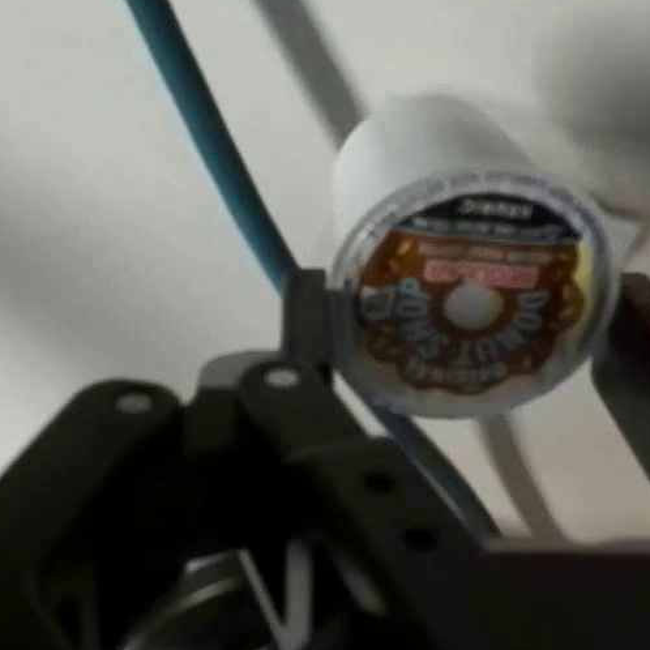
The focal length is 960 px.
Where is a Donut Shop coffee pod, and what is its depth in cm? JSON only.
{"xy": [474, 266], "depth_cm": 15.9}
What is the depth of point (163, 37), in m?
0.20
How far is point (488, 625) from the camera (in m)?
0.07
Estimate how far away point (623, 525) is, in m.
0.37
